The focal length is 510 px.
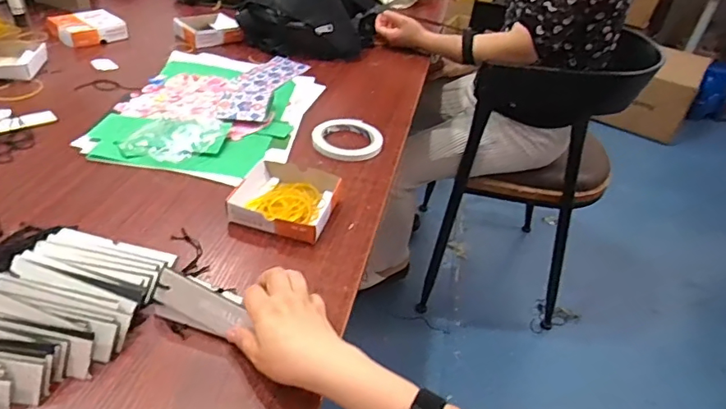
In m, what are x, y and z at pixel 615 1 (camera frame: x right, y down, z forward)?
(0.489, -0.394, 0.982)

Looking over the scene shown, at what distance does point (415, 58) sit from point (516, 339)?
2.860 ft

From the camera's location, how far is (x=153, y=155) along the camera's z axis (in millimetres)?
676

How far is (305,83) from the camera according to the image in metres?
0.930

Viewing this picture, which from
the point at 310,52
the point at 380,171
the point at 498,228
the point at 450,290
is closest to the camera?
the point at 380,171

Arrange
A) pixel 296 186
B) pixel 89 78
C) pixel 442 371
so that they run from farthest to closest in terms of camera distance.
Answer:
pixel 442 371
pixel 89 78
pixel 296 186

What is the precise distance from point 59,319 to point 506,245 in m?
1.626

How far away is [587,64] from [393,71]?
0.435m

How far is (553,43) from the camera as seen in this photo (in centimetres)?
103.1

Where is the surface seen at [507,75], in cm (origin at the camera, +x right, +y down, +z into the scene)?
(32.2, -28.7, 112.6)

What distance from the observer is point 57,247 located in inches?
19.66

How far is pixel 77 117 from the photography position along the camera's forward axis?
75.0cm

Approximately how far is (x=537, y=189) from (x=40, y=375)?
109.5 centimetres

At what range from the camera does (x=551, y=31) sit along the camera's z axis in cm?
100.9

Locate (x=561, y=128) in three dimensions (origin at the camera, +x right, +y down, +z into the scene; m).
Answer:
(0.450, -0.172, 1.150)

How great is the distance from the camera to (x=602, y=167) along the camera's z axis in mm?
1360

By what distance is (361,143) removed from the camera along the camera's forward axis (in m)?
0.765

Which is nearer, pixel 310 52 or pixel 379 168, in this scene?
pixel 379 168

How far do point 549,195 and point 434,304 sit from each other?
50.3cm

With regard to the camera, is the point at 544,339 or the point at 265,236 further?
the point at 544,339

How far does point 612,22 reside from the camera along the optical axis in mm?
1039

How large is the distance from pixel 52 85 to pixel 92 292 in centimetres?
53.2
